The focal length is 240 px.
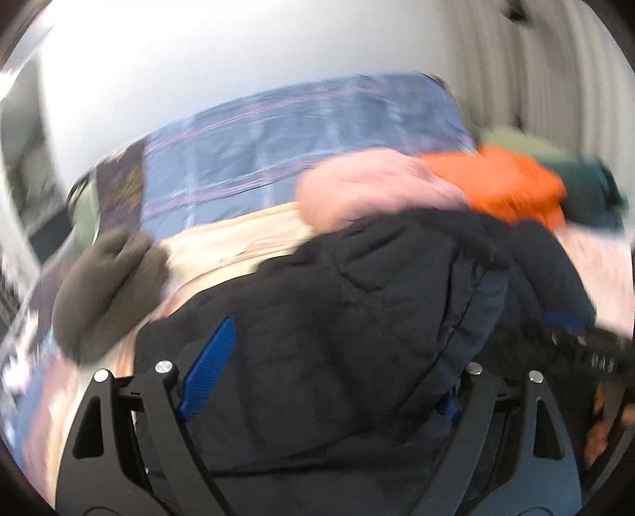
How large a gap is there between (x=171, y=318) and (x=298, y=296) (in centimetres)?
14.3

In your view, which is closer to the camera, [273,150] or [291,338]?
[291,338]

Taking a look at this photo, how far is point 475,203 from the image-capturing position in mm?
313

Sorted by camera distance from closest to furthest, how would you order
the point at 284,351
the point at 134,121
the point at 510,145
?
the point at 284,351, the point at 510,145, the point at 134,121

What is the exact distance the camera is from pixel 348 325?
0.538 ft

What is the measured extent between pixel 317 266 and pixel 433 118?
1.066 meters

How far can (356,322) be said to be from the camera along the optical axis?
6.40 inches

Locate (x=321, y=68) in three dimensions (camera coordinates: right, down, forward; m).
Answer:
(0.018, -0.893, 0.942)

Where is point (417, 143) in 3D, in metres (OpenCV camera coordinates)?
(0.418, -0.463, 0.901)

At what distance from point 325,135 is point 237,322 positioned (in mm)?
881

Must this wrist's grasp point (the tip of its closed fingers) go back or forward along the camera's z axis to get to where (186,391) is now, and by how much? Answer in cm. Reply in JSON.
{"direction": "back", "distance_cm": 6.5}

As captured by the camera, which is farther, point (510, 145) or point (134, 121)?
point (134, 121)

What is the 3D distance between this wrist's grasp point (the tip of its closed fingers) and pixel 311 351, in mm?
49

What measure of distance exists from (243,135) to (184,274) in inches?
26.02

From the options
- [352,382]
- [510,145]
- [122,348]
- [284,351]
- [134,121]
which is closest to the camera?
[352,382]

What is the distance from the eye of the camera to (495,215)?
0.289m

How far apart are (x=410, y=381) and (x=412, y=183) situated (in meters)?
0.251

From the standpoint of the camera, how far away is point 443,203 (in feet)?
0.937

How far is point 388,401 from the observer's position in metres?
0.122

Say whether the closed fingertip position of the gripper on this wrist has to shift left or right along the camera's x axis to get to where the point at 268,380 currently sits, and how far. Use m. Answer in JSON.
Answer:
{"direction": "left", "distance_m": 0.035}

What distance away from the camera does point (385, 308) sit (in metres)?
0.162

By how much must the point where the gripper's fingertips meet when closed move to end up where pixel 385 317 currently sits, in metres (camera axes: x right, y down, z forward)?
(0.045, 0.008, 0.027)

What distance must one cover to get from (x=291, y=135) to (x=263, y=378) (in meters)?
0.921

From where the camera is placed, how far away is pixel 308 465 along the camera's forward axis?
0.368ft

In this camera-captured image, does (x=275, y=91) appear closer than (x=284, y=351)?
No

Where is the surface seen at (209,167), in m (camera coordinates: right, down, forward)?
(-0.425, -0.341, 0.860)

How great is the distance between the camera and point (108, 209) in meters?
0.845
